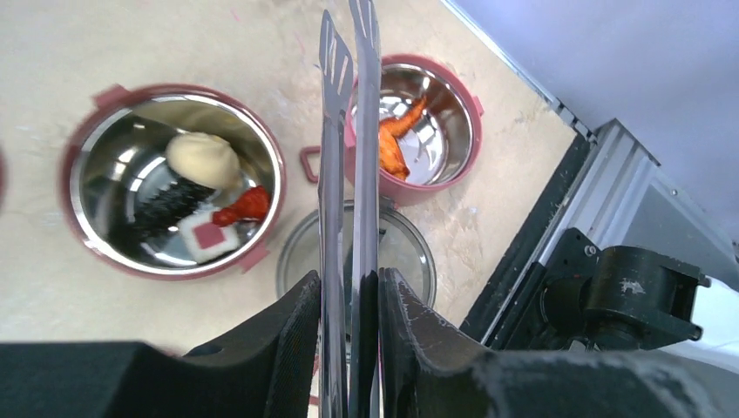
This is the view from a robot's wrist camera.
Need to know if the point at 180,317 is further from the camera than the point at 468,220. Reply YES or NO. NO
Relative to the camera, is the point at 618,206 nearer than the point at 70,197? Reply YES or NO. NO
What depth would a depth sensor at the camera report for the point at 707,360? 30.7 cm
